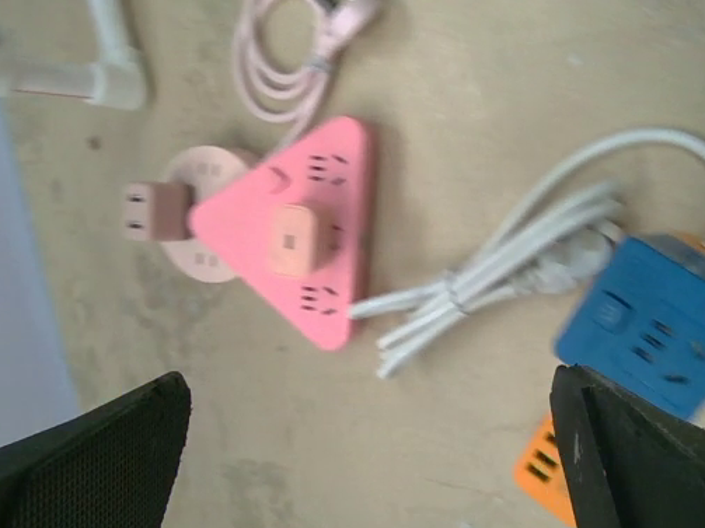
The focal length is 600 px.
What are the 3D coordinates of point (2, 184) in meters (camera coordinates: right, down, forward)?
(-0.394, -0.090, 0.720)

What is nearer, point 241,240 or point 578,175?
point 578,175

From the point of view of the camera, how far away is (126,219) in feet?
1.408

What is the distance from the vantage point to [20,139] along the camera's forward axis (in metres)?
0.695

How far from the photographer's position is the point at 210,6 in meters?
0.486

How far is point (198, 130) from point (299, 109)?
118 millimetres

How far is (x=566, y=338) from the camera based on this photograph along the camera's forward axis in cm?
24.0

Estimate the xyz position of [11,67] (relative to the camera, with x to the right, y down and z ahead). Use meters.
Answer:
(-0.232, -0.134, 0.438)

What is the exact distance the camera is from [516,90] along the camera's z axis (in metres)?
0.336

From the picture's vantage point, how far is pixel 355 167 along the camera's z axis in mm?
378

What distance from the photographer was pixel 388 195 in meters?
0.397

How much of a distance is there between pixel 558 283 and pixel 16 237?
0.636 meters

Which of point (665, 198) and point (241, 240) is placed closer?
point (665, 198)

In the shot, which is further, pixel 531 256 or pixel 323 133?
pixel 323 133

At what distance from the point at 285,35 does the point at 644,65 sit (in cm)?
25.3

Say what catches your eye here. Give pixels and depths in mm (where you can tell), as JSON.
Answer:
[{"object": "round pale socket disc", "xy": [201, 191], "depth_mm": 456}, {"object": "blue cube socket", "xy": [663, 324], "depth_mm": 216}, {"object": "pink triangular power strip", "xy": [349, 198], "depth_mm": 382}, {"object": "bundled white cord", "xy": [509, 268]}, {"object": "brownish plug", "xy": [156, 209], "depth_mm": 426}, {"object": "coiled pink cable", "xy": [285, 51]}]

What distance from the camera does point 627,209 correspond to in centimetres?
30.3

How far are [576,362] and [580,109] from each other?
0.148 m
